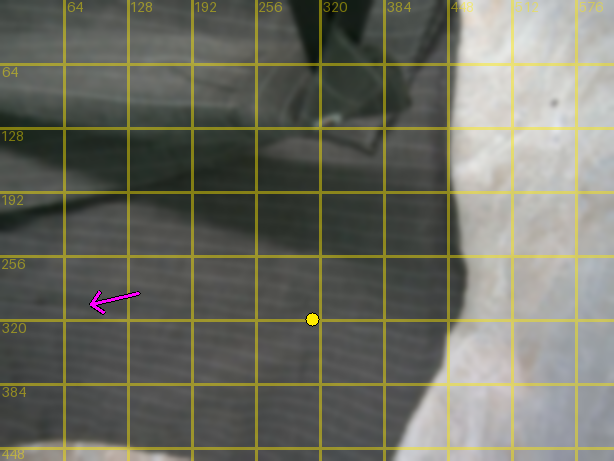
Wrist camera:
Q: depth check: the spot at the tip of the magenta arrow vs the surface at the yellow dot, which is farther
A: The spot at the tip of the magenta arrow.
